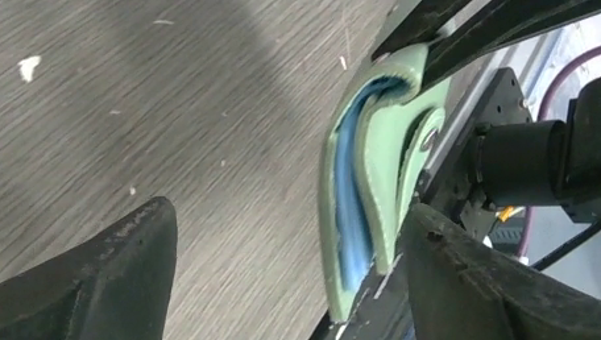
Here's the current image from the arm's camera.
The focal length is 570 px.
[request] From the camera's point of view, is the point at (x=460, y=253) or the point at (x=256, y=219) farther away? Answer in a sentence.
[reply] Of the point at (x=256, y=219) and the point at (x=460, y=253), the more remote from the camera is the point at (x=256, y=219).
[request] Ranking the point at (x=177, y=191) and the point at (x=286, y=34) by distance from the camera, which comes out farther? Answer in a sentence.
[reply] Of the point at (x=177, y=191) and the point at (x=286, y=34), the one sitting further away is the point at (x=286, y=34).
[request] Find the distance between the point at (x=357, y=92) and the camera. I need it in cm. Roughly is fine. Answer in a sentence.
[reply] The estimated depth of the point at (x=357, y=92) from the camera is 14 cm.
